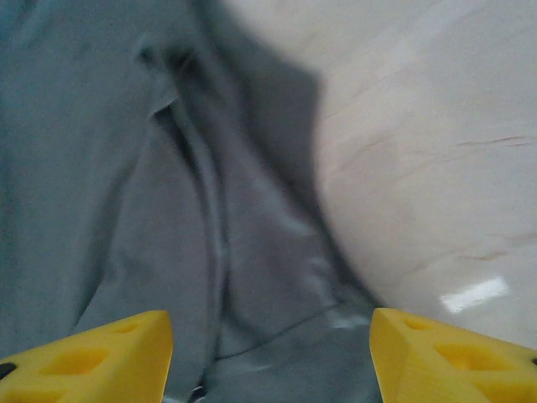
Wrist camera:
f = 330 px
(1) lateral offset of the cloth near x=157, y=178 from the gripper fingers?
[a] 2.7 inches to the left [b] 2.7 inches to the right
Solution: a
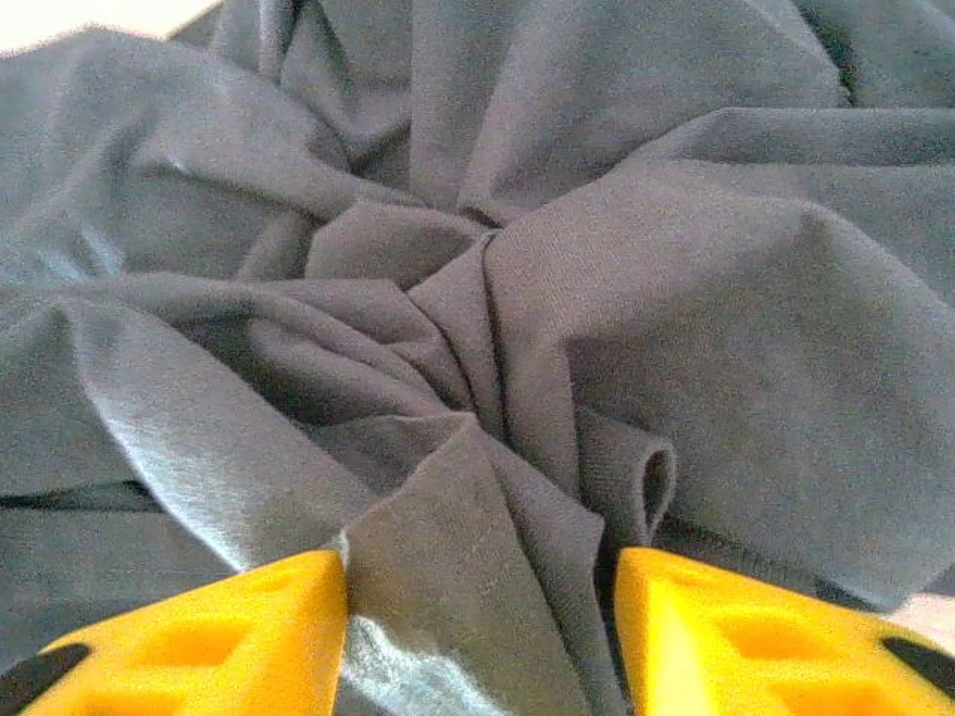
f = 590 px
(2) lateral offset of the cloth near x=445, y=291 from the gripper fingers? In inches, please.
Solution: 0.3 inches to the left.
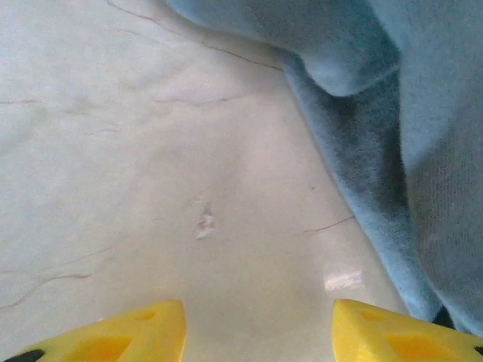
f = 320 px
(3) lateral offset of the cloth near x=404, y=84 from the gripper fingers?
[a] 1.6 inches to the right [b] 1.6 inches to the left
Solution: a
